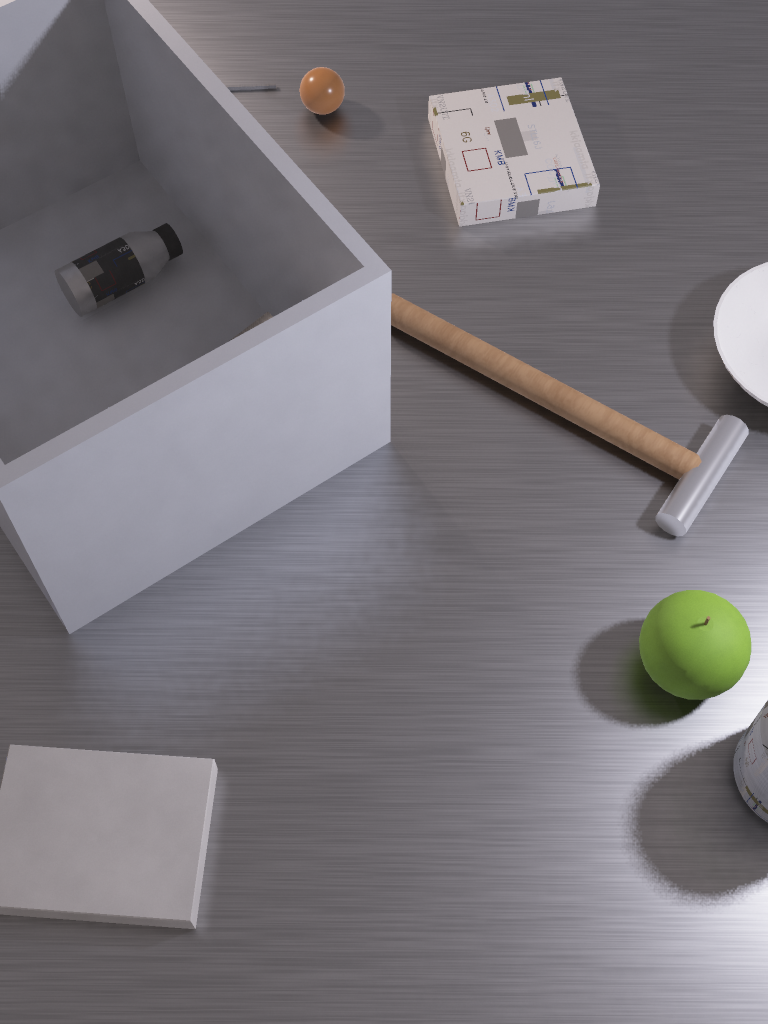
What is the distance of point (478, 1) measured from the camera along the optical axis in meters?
1.35

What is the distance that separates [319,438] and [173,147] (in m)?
0.31

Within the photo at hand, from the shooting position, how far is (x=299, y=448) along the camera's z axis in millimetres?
1013

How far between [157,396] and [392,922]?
390 millimetres

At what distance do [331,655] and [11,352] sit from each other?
394 mm

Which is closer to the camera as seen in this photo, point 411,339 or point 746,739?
point 746,739

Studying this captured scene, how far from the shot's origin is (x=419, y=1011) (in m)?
0.88

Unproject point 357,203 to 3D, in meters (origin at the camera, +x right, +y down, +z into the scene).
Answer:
(-0.024, -0.284, 1.222)

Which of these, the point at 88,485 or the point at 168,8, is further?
the point at 168,8

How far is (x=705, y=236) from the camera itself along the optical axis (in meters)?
1.20

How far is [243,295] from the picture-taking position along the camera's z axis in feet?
3.83

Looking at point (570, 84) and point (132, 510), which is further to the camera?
point (570, 84)

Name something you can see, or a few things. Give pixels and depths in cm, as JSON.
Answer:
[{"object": "ball", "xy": [322, 90], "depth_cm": 124.1}]

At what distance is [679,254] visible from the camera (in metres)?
1.19

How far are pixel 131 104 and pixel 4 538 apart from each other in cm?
40.6

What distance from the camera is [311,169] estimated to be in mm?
1242

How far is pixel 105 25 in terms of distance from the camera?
1104 mm

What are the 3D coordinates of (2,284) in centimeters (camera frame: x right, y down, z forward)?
(-33.7, -20.1, 117.3)
